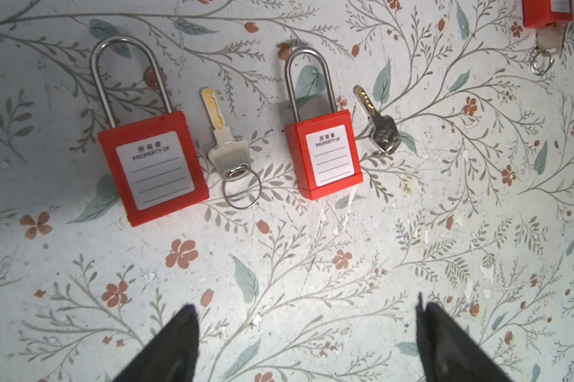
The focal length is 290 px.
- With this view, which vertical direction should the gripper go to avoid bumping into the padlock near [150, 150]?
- down
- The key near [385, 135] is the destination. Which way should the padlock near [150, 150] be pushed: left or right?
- right
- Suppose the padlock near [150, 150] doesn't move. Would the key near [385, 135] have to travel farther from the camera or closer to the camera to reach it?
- closer
